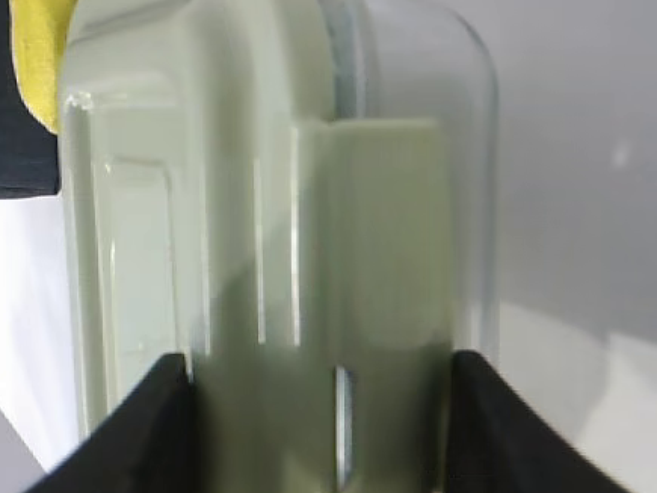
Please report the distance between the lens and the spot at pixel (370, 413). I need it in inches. 3.9
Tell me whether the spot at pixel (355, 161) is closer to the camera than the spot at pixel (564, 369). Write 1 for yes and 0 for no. 1
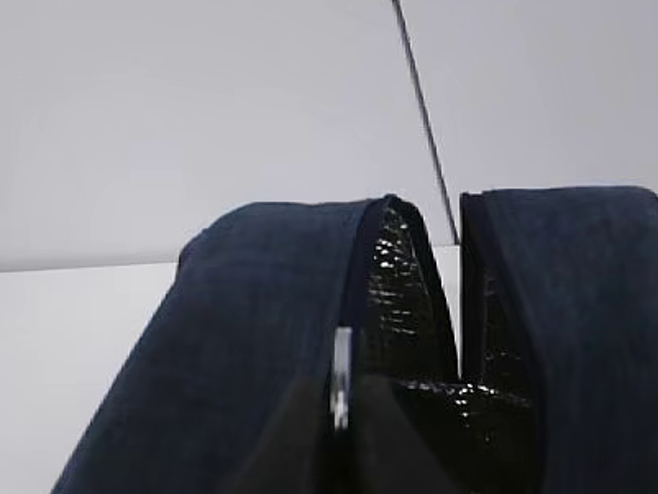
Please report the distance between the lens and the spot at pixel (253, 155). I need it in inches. 20.5
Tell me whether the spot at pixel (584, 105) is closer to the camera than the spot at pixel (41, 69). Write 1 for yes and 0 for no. 1
